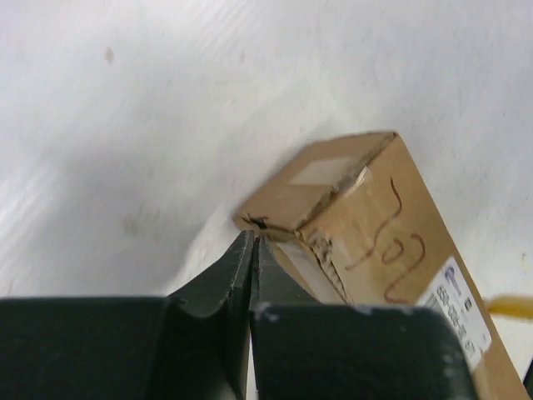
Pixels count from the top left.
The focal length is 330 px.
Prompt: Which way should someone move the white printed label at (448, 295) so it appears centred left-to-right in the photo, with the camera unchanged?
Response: left

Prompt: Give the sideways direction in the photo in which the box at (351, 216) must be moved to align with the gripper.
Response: left

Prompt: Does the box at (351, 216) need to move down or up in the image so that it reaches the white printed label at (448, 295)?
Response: down

